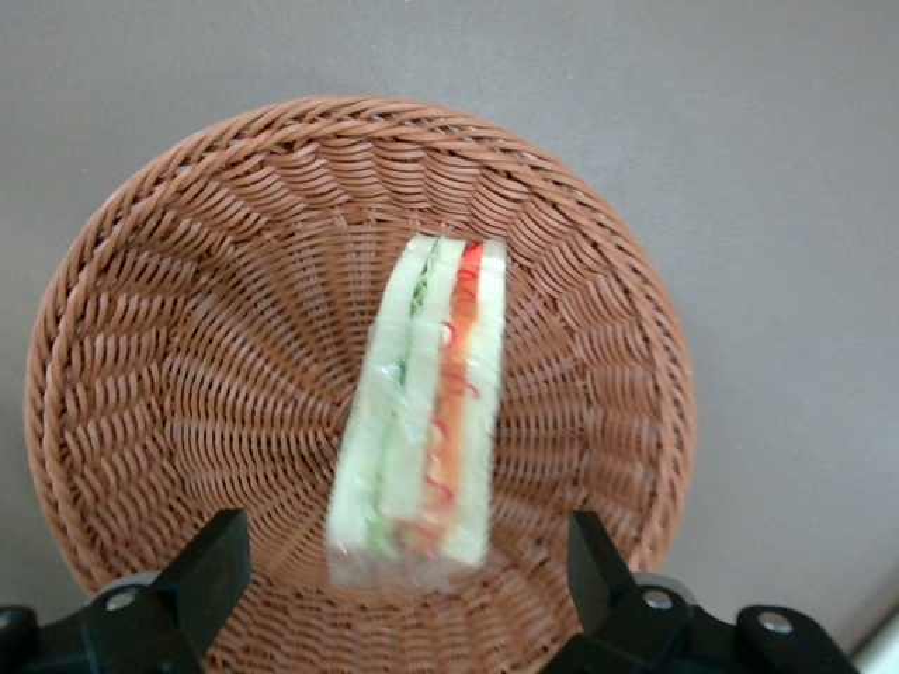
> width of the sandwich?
approximately 5.3 cm
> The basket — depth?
approximately 27.6 cm
